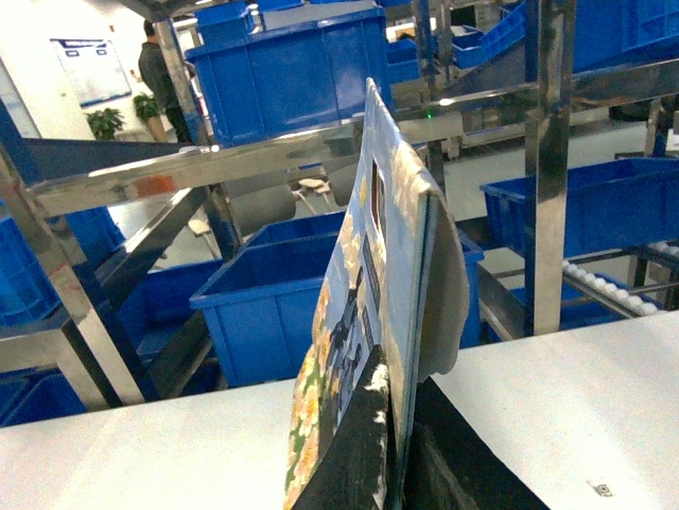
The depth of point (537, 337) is 62.4 cm.
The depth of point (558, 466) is 45.2 cm.
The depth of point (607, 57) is 52.6 cm.
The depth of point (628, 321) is 61.5 cm.
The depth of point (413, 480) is 7.9 cm.
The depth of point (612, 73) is 46.2 cm.
